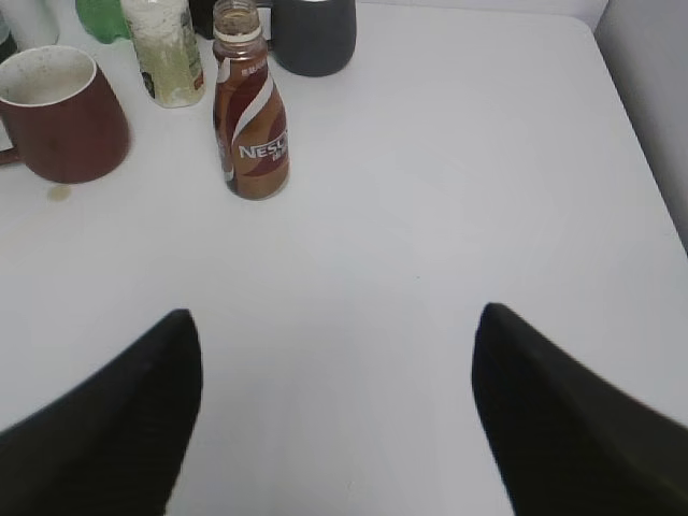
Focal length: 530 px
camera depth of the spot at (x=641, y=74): 55.3 centimetres
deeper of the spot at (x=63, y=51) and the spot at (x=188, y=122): the spot at (x=188, y=122)
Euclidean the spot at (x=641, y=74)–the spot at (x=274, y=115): 40.3 centimetres
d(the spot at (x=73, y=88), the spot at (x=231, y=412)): 30.5 centimetres
